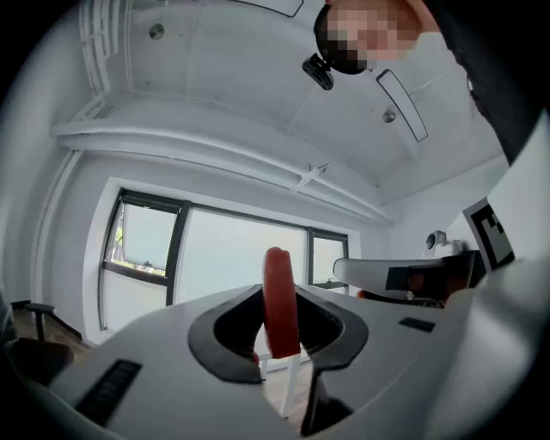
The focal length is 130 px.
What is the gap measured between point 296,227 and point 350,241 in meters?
1.106

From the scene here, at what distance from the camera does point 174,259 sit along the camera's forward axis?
1.047 meters

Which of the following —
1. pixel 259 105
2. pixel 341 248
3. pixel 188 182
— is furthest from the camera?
pixel 341 248

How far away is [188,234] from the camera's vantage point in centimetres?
124.1

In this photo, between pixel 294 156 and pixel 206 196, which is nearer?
pixel 206 196

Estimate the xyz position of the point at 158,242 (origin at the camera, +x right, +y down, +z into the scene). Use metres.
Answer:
(-1.289, 0.242, 1.136)

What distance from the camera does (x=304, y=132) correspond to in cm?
177.4

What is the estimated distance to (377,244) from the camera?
2.226 metres

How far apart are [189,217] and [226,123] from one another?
3.863 ft

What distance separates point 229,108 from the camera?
1351 millimetres

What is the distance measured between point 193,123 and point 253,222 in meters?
1.360

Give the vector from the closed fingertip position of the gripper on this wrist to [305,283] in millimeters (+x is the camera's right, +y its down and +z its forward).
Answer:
(401, 799, 1538)

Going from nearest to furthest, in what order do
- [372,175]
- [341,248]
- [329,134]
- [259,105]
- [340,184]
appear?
[340,184] < [259,105] < [329,134] < [341,248] < [372,175]

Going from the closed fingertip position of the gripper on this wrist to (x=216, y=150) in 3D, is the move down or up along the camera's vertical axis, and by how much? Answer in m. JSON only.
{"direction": "up", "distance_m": 0.617}

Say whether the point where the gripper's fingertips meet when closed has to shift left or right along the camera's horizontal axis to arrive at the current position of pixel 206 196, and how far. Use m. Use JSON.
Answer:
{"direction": "left", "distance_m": 0.648}

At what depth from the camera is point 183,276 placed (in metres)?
1.114

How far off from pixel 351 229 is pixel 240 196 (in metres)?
1.749

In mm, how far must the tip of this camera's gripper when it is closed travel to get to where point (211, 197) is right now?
1224

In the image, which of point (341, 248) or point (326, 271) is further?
point (341, 248)

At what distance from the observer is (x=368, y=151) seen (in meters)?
1.922

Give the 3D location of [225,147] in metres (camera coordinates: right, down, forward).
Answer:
(-0.352, -0.519, 0.811)

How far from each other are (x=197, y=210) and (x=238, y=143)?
0.907 m

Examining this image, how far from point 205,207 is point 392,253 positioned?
3316 mm

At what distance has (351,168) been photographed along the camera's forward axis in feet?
7.481

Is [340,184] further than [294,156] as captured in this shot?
No

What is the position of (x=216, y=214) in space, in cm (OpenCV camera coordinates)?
(-68.5, -7.4, 142.0)

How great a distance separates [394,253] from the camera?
203.2 centimetres
